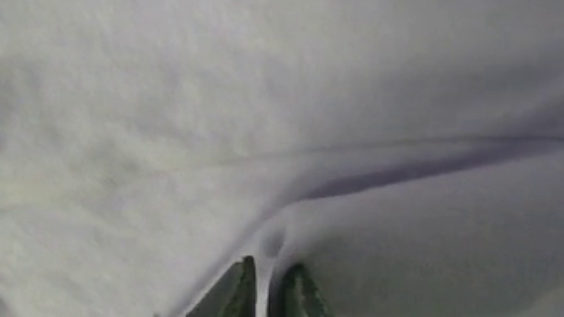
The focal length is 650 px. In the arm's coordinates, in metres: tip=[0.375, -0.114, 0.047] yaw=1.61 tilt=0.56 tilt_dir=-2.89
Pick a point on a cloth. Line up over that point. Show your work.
Cloth: at (481, 60)
Going straight down, the gripper lands at: (286, 239)
Gap right in the image ≈ 0.046 m
Gap up in the image ≈ 0.046 m
Image right, in the arm's axes = (cos(yaw), sin(yaw)) = (cos(1.61), sin(1.61)) = (-0.039, 0.999)
Image up, in the arm's axes = (-sin(yaw), cos(yaw)) = (-0.999, -0.039)
Move = gap right × image right + gap up × image up = 0.046 × (-0.039, 0.999) + 0.046 × (-0.999, -0.039) = (-0.048, 0.044) m
Target = tip + move = (0.375, -0.114) + (-0.048, 0.044) = (0.327, -0.070) m
Length of the move = √((-0.048)² + 0.044²) = 0.065 m
Lined up to begin with (within 0.02 m)? 0.065 ≥ 0.02, so no
